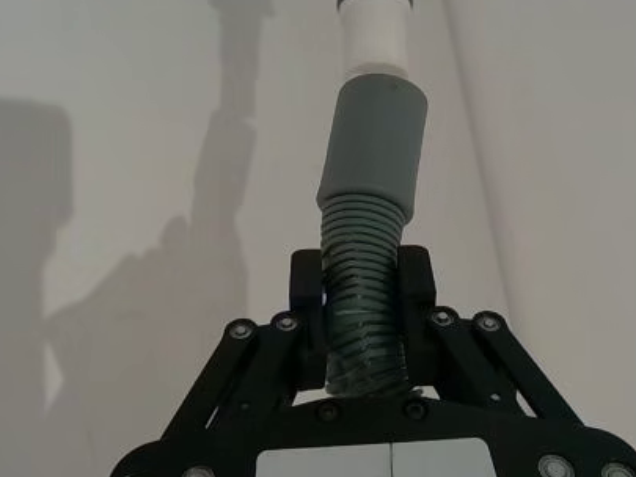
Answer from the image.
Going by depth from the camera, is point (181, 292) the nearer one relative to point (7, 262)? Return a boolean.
false

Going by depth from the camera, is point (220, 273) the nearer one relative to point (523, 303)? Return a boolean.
true

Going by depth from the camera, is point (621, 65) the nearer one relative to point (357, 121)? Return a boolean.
false

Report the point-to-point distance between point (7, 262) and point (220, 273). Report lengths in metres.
0.088

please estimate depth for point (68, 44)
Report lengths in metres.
0.253

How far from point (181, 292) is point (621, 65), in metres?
0.405

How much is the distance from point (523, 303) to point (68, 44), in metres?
0.424

